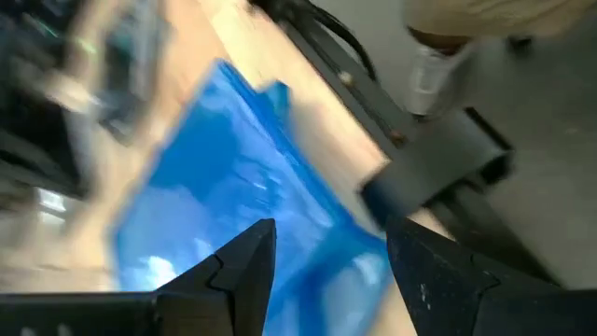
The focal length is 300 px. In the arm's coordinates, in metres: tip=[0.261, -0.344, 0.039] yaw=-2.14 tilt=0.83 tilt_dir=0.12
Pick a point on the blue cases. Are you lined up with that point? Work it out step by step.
Blue cases: pixel (243, 196)
Going straight down, the gripper lands at: (345, 226)
Gap right in the picture ~ -0.053 m
Gap up in the picture ~ 0.017 m
Picture right, in the arm's axes = (cos(yaw), sin(yaw)) = (cos(-2.14), sin(-2.14)) = (-0.539, -0.842)
Picture up, in the arm's axes = (-sin(yaw), cos(yaw)) = (0.842, -0.539)
Move = gap right * picture right + gap up * picture up = -0.053 * (-0.539, -0.842) + 0.017 * (0.842, -0.539) = (0.043, 0.035) m
Goal = tip + move = (0.261, -0.344) + (0.043, 0.035) = (0.304, -0.309) m
Length of the move = sqrt(0.043**2 + 0.035**2) = 0.055 m
Lined up (within 0.02 m)? 0.055 >= 0.02, so no
